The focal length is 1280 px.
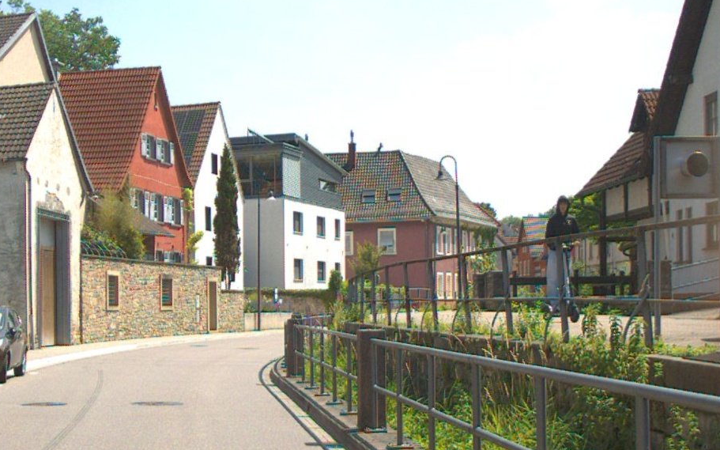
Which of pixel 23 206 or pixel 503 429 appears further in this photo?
pixel 23 206

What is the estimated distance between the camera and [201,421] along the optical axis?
1705 centimetres

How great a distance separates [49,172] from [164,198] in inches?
727

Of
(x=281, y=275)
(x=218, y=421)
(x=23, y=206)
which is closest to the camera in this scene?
(x=218, y=421)

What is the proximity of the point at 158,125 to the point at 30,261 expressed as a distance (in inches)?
844

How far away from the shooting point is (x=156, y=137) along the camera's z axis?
192 feet

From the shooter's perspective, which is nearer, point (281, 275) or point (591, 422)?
point (591, 422)

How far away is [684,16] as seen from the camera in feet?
115

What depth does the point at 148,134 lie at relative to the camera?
57367 millimetres

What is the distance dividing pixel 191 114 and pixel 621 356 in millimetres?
57987

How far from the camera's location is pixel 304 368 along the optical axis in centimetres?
2362

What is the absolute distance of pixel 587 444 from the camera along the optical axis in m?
10.3

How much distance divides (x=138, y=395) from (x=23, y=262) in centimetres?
1744

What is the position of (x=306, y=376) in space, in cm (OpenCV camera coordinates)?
(-101, 271, 2382)

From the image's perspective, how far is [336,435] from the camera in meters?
15.5

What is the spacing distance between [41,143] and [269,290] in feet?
122

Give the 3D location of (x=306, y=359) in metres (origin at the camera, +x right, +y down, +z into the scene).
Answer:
(-1.00, 2.37, 23.54)

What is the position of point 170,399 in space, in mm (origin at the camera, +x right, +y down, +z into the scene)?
(-3114, 2736, 20681)

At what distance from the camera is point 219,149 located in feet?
219

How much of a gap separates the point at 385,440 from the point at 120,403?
733cm

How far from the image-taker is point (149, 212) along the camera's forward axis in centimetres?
5693

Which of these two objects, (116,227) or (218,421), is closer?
(218,421)

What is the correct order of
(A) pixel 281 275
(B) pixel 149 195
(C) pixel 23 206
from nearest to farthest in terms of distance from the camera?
(C) pixel 23 206
(B) pixel 149 195
(A) pixel 281 275
